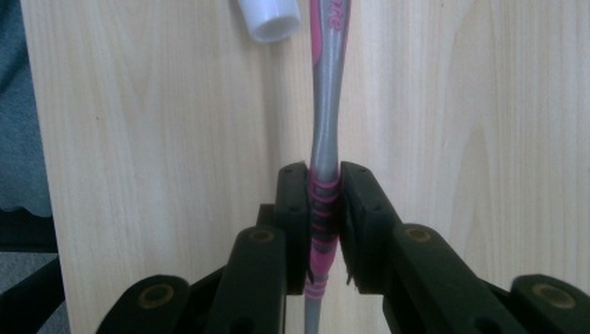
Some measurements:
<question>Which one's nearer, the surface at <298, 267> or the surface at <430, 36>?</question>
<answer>the surface at <298, 267></answer>
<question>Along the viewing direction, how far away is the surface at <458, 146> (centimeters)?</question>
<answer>17.4 cm</answer>
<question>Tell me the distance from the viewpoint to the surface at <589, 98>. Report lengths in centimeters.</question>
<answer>17.0 cm</answer>
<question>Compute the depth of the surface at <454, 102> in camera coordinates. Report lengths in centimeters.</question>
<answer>17.1 cm</answer>
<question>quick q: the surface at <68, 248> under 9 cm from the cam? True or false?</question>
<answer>false</answer>
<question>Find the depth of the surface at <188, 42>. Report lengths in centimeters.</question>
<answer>16.8 cm</answer>
